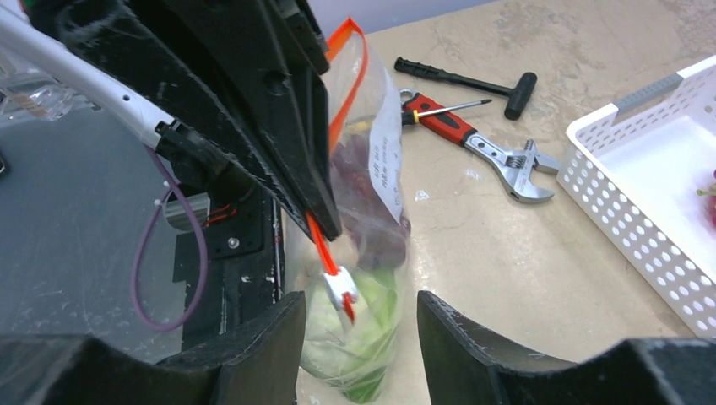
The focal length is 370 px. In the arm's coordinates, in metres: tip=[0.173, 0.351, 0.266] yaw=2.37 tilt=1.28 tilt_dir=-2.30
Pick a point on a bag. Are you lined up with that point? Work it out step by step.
Bag: pixel (349, 349)
Going straight down, the gripper lands at: (399, 373)
Error right in the image ≈ -0.028 m
Error up in the image ≈ 0.003 m
Image right, in the arm's axes = (cos(yaw), sin(yaw)) = (cos(2.37), sin(2.37)) = (-0.717, 0.697)
Image up, in the arm's axes = (-sin(yaw), cos(yaw)) = (-0.697, -0.717)
Move = error right * image right + error up * image up = -0.028 * (-0.717, 0.697) + 0.003 * (-0.697, -0.717) = (0.018, -0.022) m
Goal = tip + move = (0.173, 0.351) + (0.018, -0.022) = (0.191, 0.329) m
Length of the move = sqrt(0.018^2 + (-0.022)^2) = 0.028 m
Lined up (within 0.02 m)? 0.028 >= 0.02, so no
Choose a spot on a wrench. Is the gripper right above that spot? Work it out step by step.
Wrench: pixel (513, 162)
Going straight down, the gripper lands at: (399, 373)
Error right in the image ≈ 0.154 m
Error up in the image ≈ 0.227 m
Image right, in the arm's axes = (cos(yaw), sin(yaw)) = (cos(2.37), sin(2.37)) = (-0.717, 0.697)
Image up, in the arm's axes = (-sin(yaw), cos(yaw)) = (-0.697, -0.717)
Move = error right * image right + error up * image up = 0.154 * (-0.717, 0.697) + 0.227 * (-0.697, -0.717) = (-0.269, -0.055) m
Goal = tip + move = (0.173, 0.351) + (-0.269, -0.055) = (-0.096, 0.296) m
Length of the move = sqrt((-0.269)^2 + (-0.055)^2) = 0.275 m
Lined up (within 0.02 m)? 0.275 >= 0.02, so no
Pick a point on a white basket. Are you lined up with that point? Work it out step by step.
White basket: pixel (640, 162)
Going straight down, the gripper lands at: (399, 373)
Error right in the image ≈ 0.297 m
Error up in the image ≈ 0.215 m
Image right, in the arm's axes = (cos(yaw), sin(yaw)) = (cos(2.37), sin(2.37)) = (-0.717, 0.697)
Image up, in the arm's axes = (-sin(yaw), cos(yaw)) = (-0.697, -0.717)
Move = error right * image right + error up * image up = 0.297 * (-0.717, 0.697) + 0.215 * (-0.697, -0.717) = (-0.363, 0.053) m
Goal = tip + move = (0.173, 0.351) + (-0.363, 0.053) = (-0.190, 0.404) m
Length of the move = sqrt((-0.363)^2 + 0.053^2) = 0.367 m
Lined up (within 0.02 m)? 0.367 >= 0.02, so no
